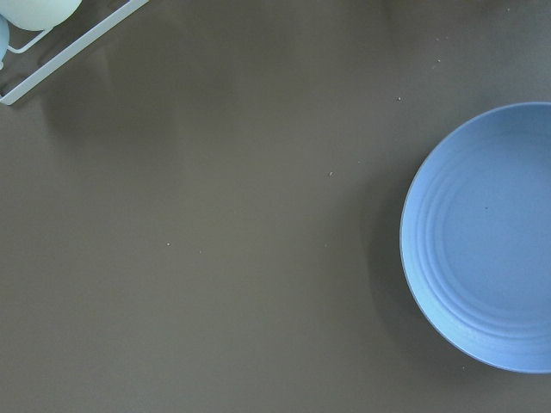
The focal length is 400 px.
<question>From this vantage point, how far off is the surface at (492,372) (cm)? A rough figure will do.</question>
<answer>37 cm</answer>
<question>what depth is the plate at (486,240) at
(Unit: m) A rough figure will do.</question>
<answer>0.36 m</answer>
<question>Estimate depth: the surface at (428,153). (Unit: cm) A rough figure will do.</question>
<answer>36 cm</answer>
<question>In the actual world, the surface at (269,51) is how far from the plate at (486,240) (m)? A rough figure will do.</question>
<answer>0.26 m</answer>
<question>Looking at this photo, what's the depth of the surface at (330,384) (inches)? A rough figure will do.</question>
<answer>14 in</answer>
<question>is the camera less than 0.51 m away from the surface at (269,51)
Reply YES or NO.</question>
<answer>YES</answer>
